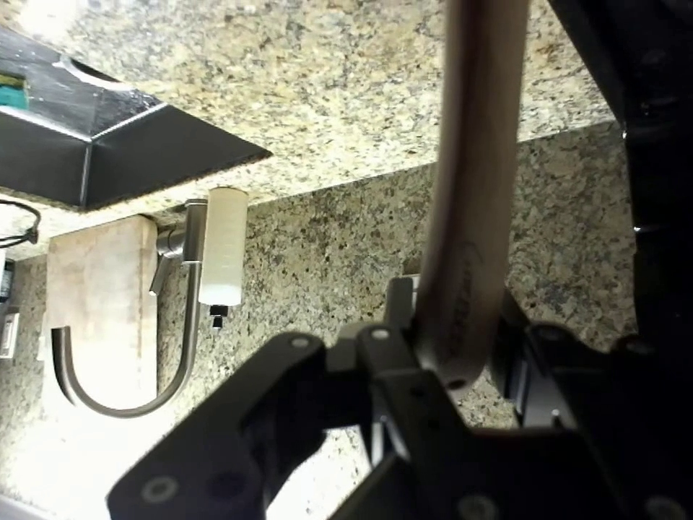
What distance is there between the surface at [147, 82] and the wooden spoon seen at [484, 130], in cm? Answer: 48.0 cm
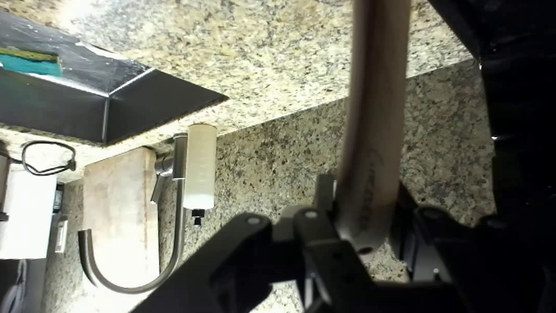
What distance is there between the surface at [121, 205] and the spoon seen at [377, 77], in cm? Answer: 102.7 cm
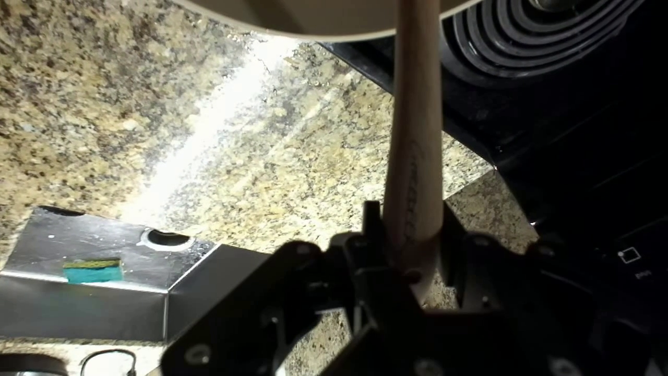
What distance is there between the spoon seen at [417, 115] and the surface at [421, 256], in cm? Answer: 5.2 cm
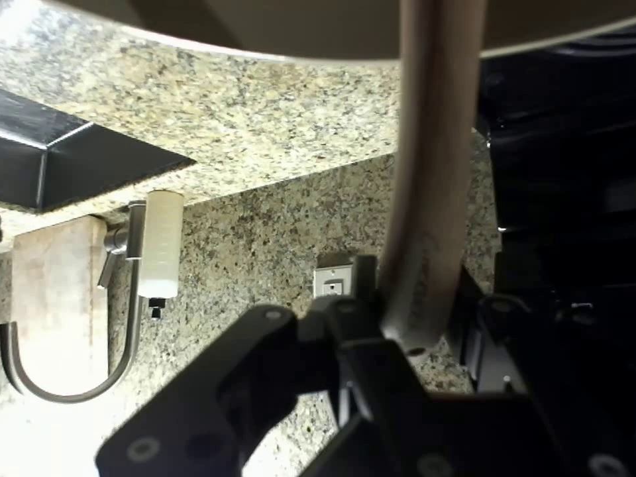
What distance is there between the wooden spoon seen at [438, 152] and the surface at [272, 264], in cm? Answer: 63.6 cm
